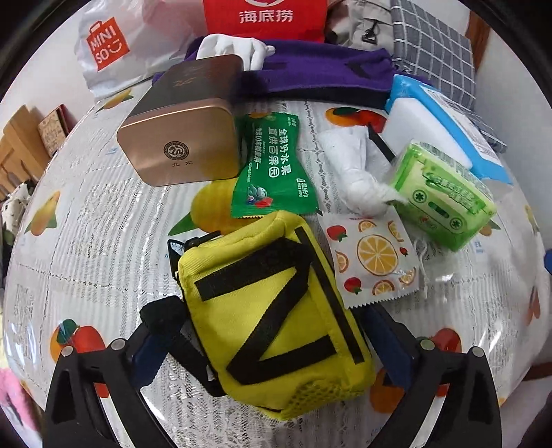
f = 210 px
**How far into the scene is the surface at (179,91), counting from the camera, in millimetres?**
approximately 106 mm

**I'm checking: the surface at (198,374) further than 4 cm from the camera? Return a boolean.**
true

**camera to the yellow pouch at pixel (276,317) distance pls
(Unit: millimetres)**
approximately 91 mm

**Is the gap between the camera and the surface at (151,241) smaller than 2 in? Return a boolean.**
false

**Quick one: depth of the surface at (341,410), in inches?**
approximately 3.3 in

